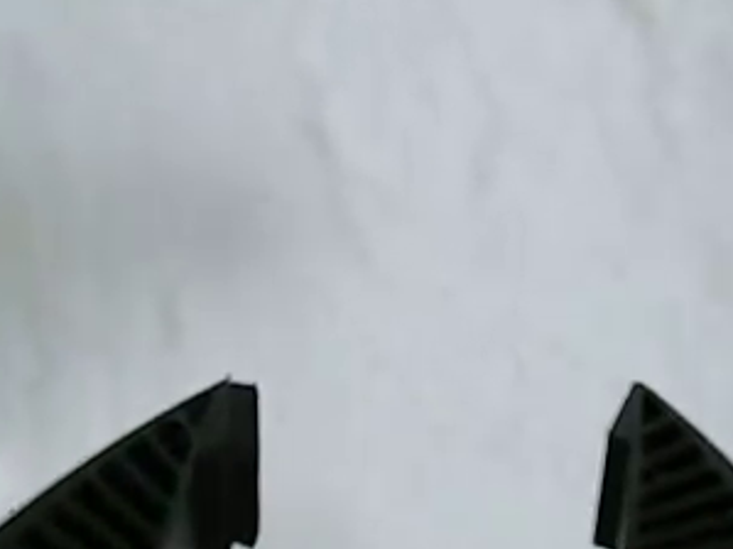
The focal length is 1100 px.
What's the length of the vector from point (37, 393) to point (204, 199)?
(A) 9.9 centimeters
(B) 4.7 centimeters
B
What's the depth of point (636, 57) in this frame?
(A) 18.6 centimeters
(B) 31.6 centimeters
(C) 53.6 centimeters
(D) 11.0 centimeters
A
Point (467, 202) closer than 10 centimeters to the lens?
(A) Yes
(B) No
B
